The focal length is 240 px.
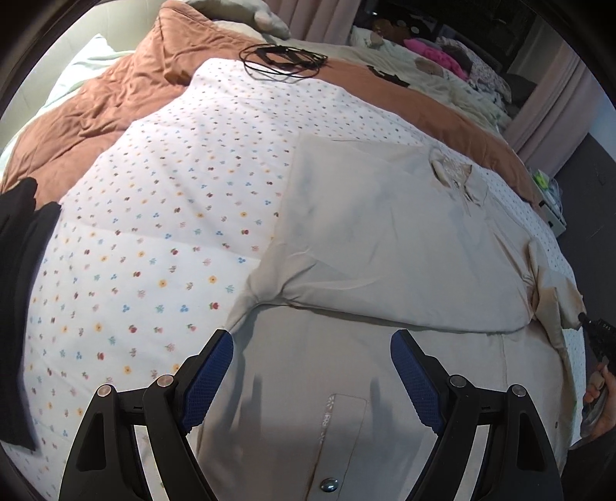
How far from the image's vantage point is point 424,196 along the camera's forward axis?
33.4 centimetres

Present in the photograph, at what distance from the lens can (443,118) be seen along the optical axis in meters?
0.469

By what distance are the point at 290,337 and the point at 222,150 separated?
27.8cm

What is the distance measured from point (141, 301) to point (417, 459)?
0.280 meters

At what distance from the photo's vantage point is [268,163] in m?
0.308

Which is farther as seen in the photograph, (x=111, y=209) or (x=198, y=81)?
(x=198, y=81)

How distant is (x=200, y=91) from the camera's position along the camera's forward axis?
38.6 cm

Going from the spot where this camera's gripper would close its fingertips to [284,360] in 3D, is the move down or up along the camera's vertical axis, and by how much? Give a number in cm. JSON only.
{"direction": "down", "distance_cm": 3.6}

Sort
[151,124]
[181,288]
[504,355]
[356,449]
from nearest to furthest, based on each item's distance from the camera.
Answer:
[356,449], [181,288], [504,355], [151,124]

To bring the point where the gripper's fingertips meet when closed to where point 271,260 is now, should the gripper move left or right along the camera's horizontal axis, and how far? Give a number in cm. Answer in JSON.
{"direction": "left", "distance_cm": 3.3}

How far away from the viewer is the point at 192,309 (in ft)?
0.604

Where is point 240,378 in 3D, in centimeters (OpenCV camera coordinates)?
(-5.1, 8.2, 15.7)

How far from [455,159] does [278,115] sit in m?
0.441

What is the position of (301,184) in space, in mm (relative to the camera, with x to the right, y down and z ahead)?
(-9, -102, 278)

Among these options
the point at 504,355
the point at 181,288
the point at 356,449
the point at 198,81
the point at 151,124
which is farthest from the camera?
the point at 198,81

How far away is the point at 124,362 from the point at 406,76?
3.615ft

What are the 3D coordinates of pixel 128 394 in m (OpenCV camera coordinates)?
(-0.070, 0.049, 0.062)

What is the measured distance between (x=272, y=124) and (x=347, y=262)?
290 millimetres

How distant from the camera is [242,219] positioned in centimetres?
24.8

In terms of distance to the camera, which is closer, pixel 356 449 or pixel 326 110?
pixel 356 449

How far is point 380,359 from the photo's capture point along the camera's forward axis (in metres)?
0.191

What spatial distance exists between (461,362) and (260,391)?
0.690 feet

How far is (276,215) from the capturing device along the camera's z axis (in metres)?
0.263

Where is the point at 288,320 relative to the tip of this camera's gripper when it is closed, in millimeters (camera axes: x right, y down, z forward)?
(-17, 9, 63)

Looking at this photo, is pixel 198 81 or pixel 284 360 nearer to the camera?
pixel 284 360

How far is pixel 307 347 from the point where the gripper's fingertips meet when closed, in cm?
6.2

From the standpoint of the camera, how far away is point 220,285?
202 mm
